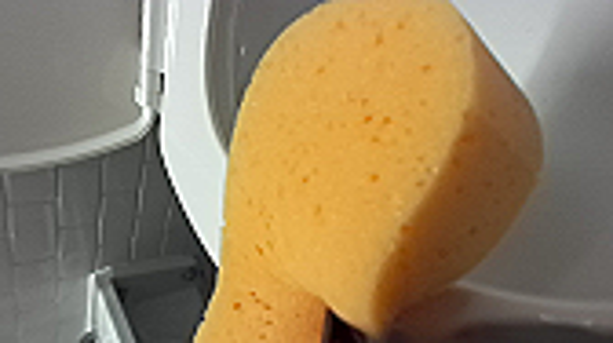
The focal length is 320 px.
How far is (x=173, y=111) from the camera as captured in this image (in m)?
0.33

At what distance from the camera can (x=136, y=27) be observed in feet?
1.02

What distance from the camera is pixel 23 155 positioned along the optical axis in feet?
1.02

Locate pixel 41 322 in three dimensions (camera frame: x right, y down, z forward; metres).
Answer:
(-0.629, 0.365, 0.776)

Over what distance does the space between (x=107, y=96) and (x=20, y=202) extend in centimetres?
45.0

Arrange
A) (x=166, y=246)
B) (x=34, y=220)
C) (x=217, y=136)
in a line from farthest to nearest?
(x=166, y=246) → (x=34, y=220) → (x=217, y=136)

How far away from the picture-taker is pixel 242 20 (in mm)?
288

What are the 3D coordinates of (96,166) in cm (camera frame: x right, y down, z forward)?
(-41.7, -1.8, 65.7)

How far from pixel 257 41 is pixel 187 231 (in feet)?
2.42

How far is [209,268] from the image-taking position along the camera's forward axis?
1.06m

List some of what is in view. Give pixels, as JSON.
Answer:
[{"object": "sponge", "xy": [366, 173]}]

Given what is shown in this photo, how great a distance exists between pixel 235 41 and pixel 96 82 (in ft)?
0.49

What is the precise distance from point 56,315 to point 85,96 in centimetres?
75.1

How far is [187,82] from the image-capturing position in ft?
0.99

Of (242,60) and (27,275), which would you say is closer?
(242,60)

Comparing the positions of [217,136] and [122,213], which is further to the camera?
[122,213]

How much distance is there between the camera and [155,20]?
0.30 metres

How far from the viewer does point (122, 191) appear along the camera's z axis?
722 millimetres
